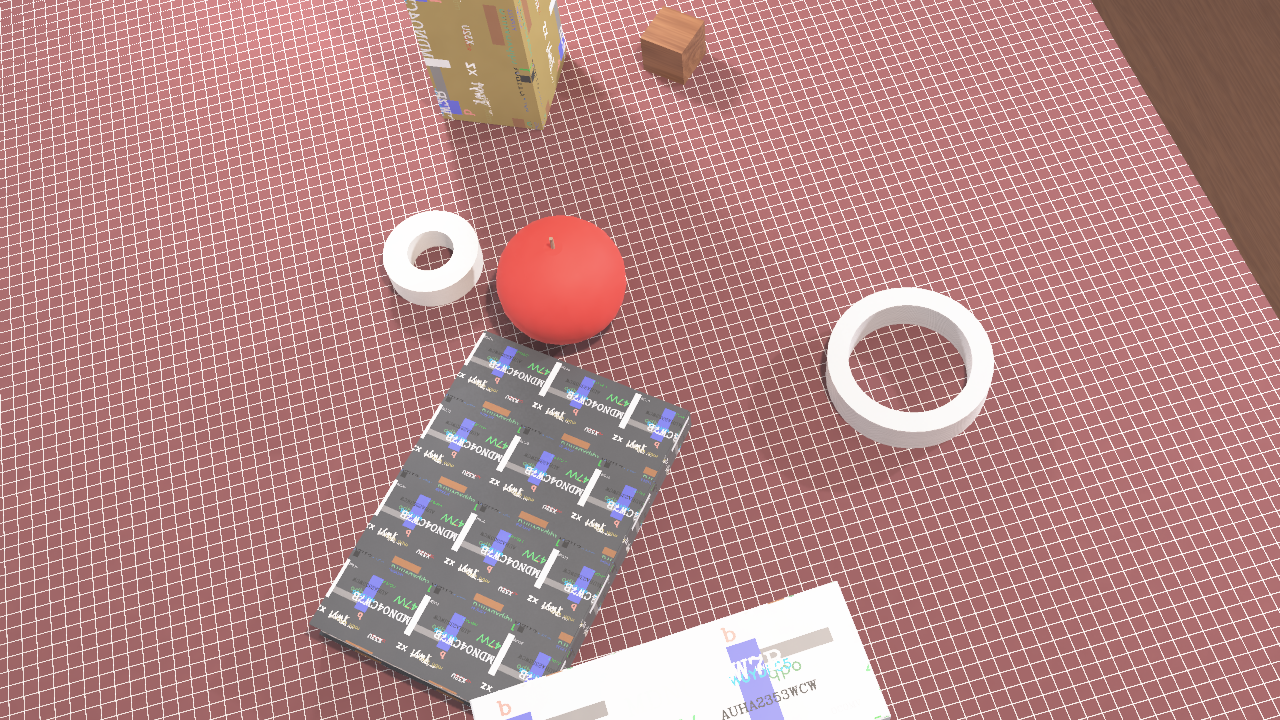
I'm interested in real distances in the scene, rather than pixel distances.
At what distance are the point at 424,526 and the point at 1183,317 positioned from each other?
0.496 m

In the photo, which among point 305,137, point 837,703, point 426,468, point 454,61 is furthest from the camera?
point 305,137

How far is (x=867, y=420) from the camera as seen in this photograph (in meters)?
0.808

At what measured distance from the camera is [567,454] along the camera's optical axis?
2.673 ft

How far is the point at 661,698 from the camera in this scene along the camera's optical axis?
1.803ft

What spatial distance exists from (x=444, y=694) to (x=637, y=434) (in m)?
0.191

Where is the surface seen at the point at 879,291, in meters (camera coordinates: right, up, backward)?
(0.153, 0.044, -0.848)

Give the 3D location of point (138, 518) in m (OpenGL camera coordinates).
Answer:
(-0.318, -0.100, -0.841)

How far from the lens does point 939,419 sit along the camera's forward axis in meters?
0.803

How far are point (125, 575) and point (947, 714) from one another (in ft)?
1.646

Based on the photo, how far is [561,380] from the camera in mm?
839

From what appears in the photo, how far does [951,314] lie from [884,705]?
354 mm

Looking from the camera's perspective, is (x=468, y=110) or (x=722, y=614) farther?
(x=468, y=110)

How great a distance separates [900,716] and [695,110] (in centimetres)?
45.0

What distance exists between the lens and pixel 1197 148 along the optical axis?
2.046 metres

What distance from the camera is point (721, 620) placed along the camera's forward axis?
563 mm

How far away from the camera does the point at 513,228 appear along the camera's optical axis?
0.924 meters

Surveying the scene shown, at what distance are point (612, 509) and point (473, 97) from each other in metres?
0.330

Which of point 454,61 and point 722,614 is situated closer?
point 722,614

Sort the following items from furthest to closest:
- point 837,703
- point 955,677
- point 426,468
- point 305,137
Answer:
1. point 305,137
2. point 426,468
3. point 955,677
4. point 837,703

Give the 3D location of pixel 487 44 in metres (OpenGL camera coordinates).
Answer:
(-0.102, 0.211, -0.890)

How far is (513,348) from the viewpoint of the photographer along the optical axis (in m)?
0.853
